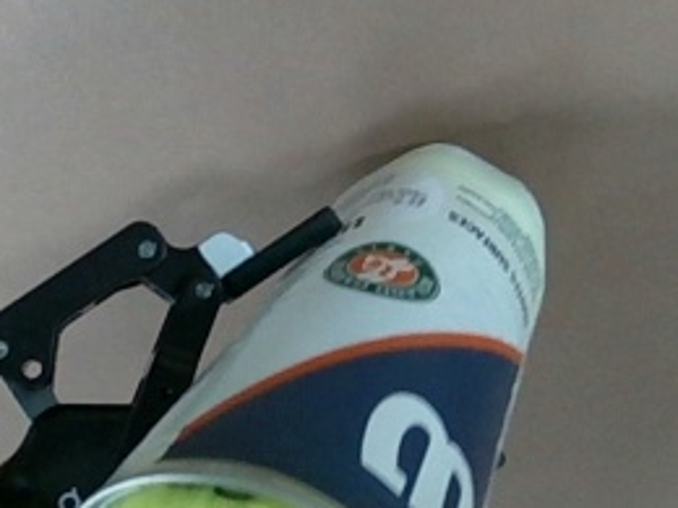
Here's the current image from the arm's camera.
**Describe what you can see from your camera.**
A white and dark blue can with an orange stripe and a round green-and-orange logo lies at an angle, with something yellow-green showing at its near end. A black jointed gripper finger reaches in from the left beside it. Behind them is a plain greyish-brown surface.

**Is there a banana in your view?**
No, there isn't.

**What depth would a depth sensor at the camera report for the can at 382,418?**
Roughly 19.9 cm.

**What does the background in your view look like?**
It is a plain, greyish-brown surface with some soft shadows.

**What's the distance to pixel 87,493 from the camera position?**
Roughly 25.7 cm.

